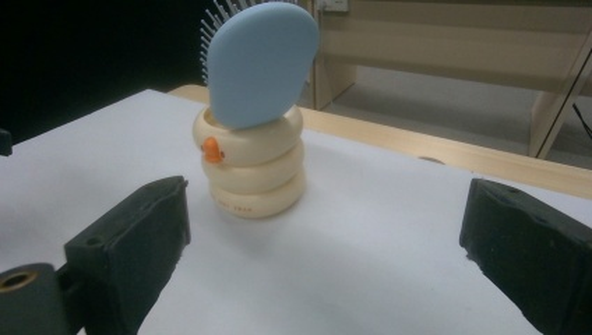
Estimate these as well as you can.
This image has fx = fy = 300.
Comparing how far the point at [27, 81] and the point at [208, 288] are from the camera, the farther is the point at [27, 81].
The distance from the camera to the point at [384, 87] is 2242 mm.
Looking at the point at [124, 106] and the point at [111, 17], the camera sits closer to the point at [124, 106].
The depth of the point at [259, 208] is 289 mm.
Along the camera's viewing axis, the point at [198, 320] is 225 mm out.
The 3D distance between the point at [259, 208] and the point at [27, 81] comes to 1154 mm.
